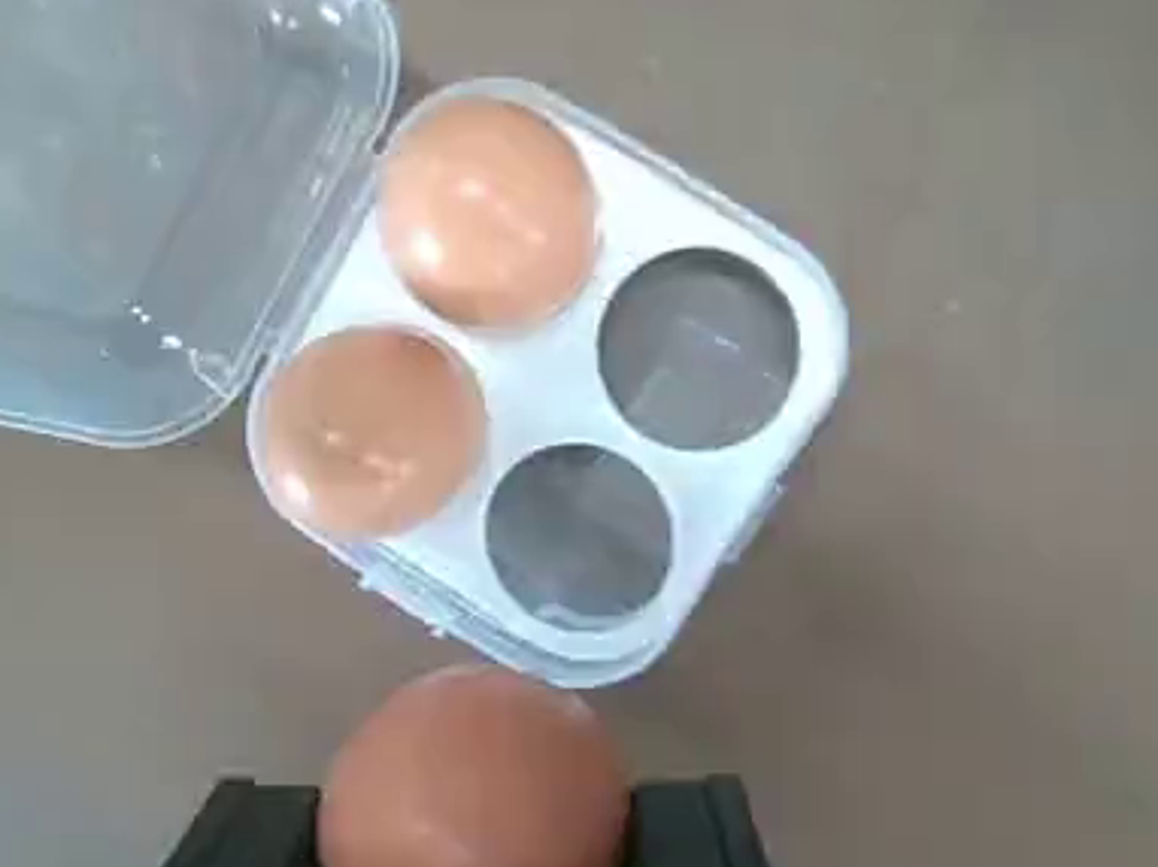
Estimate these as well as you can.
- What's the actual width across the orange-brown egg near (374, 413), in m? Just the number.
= 0.044
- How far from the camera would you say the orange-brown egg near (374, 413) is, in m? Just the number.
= 0.223
